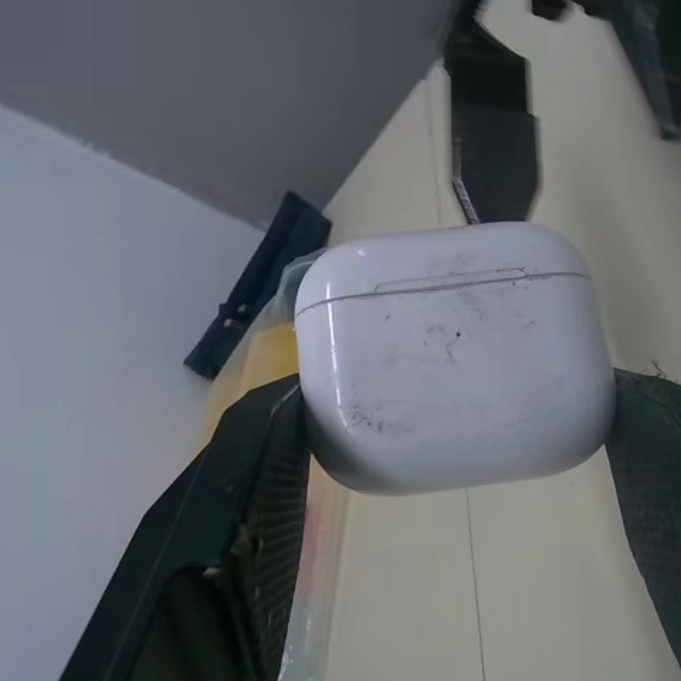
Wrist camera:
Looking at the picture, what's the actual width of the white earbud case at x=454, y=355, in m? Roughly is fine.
0.05 m
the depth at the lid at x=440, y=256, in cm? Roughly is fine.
9 cm
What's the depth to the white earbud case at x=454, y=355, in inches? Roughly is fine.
3 in
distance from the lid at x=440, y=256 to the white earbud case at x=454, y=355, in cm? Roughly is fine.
2 cm
